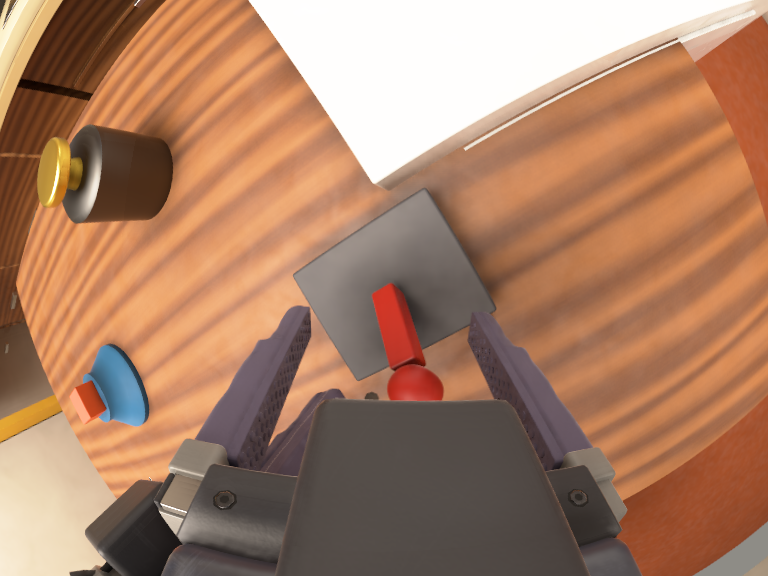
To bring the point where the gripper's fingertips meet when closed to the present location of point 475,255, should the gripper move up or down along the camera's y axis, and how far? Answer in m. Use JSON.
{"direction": "up", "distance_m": 0.041}

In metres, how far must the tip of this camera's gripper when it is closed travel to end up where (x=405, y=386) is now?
0.032

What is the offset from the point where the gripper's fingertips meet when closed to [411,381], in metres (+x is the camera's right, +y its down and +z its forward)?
(0.010, 0.027, -0.010)

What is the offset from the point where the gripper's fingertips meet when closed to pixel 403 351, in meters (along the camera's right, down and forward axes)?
(0.007, 0.015, 0.007)

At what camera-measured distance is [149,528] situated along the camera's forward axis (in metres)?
0.064

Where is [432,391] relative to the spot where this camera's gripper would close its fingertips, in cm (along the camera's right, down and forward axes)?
(2.0, 3.2, -1.0)

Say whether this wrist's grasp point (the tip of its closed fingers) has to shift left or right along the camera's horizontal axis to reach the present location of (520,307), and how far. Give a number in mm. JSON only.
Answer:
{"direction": "right", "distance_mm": 93}

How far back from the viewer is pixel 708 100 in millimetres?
152

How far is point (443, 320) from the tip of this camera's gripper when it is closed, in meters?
0.056

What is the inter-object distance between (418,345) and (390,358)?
0.018 meters

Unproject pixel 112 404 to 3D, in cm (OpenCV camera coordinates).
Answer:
(-33.5, 14.4, 30.1)

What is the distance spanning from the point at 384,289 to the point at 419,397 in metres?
0.073

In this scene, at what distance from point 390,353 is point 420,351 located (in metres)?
0.017

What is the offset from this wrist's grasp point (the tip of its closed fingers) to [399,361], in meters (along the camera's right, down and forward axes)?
(0.005, 0.020, 0.005)

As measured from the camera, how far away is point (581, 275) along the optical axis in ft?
0.685

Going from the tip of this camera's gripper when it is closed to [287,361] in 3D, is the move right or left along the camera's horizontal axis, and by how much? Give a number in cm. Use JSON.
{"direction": "left", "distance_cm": 4.0}

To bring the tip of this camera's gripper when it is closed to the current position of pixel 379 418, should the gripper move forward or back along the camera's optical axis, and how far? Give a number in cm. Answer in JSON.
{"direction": "back", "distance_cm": 12.3}

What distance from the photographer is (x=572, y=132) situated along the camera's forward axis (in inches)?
7.58

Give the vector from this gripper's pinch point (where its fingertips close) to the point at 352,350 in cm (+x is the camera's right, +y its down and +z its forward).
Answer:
(-2.5, 2.5, 6.2)

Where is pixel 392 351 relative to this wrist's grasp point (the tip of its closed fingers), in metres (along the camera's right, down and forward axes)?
(0.001, 0.016, 0.010)
